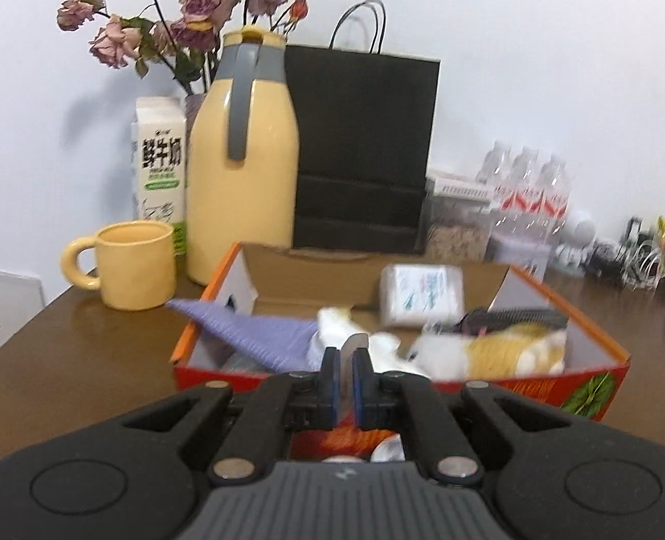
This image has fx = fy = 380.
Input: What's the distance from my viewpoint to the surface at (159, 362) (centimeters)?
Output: 30.4 centimeters
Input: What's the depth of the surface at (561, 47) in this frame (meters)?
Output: 0.568 meters
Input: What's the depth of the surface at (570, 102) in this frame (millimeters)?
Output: 610 millimeters
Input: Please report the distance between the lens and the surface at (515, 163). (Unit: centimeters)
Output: 64.8 centimeters
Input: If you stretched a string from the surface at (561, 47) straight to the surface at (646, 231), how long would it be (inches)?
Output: 19.1 inches
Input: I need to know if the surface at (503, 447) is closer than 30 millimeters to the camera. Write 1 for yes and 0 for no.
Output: 0
